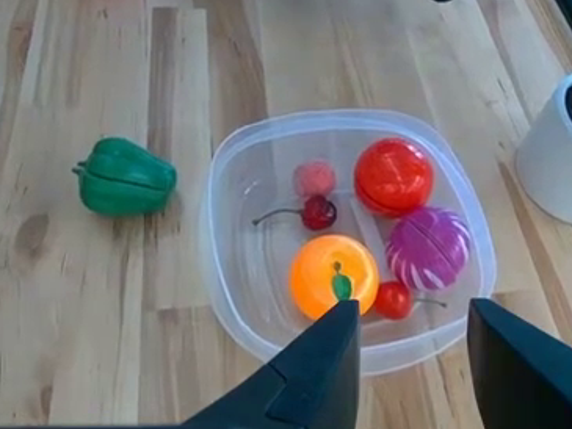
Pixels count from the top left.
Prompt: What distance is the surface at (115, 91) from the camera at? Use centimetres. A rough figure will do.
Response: It's roughly 41 cm from the lens.

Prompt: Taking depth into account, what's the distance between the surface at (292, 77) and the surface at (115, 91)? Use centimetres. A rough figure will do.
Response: Somewhere around 14 cm.

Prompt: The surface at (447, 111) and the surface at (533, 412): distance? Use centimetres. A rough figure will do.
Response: Looks like 39 cm.

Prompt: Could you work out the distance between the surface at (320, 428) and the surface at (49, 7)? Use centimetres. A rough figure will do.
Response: Best guess: 48 cm.

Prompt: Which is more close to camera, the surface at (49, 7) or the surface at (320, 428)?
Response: The surface at (320, 428) sits closer.

